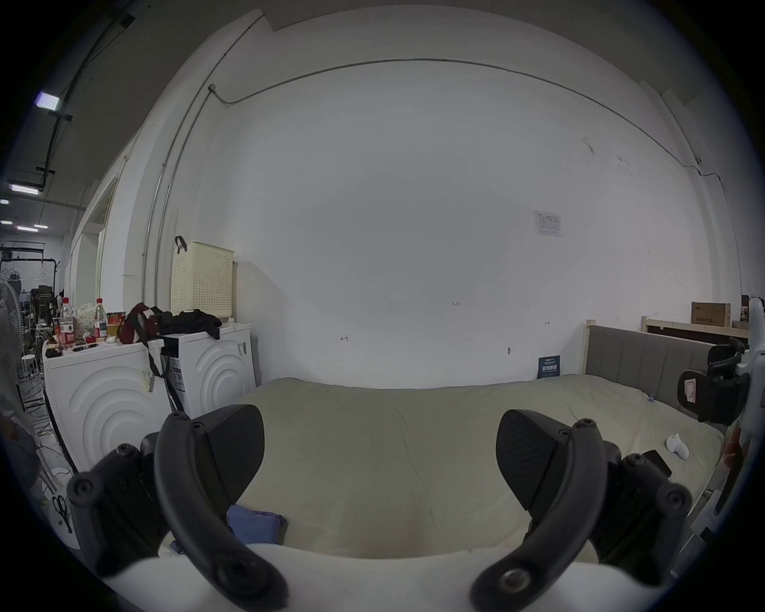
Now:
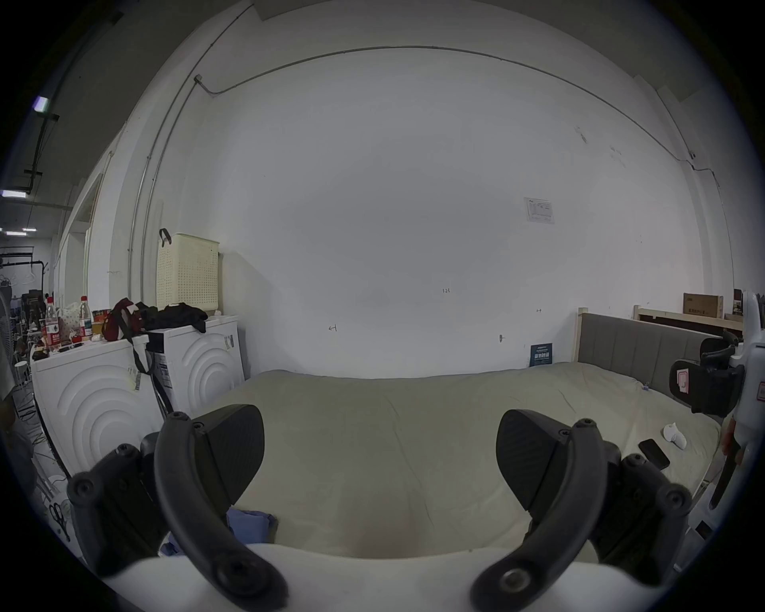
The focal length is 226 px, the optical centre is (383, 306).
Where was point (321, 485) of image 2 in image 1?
[331, 489]
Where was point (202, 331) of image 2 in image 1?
[216, 338]
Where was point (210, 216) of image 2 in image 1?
[225, 225]
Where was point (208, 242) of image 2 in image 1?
[223, 251]
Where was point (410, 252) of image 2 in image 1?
[421, 265]
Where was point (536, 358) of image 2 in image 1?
[544, 371]
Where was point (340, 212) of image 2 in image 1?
[353, 225]
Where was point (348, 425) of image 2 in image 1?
[358, 433]
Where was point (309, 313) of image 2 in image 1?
[322, 323]
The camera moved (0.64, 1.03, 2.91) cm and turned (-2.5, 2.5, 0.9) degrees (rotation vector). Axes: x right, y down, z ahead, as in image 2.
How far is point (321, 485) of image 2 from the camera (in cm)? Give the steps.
Match in image 1: (331, 489)
Lens distortion: too large to triangulate
Estimated depth ≈ 42.6 cm
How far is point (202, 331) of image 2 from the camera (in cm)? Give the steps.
Match in image 1: (216, 338)
Lens distortion: too large to triangulate
Estimated depth ≈ 86.6 cm
